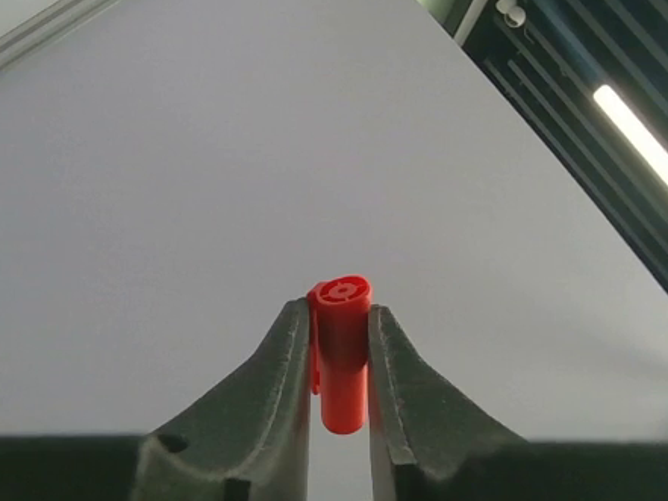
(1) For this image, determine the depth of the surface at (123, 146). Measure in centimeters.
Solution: Estimated at 90.6 centimeters.
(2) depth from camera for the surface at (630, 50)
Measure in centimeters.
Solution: The surface at (630, 50) sits about 229.8 centimeters away.
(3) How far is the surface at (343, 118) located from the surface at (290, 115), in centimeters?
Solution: Looks like 7.5 centimeters.
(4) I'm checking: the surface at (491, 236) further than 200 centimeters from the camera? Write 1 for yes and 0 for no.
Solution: 0
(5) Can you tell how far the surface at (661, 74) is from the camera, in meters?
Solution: Roughly 2.242 meters from the viewpoint.
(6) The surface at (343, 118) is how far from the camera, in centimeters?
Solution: Close to 92.2 centimeters.
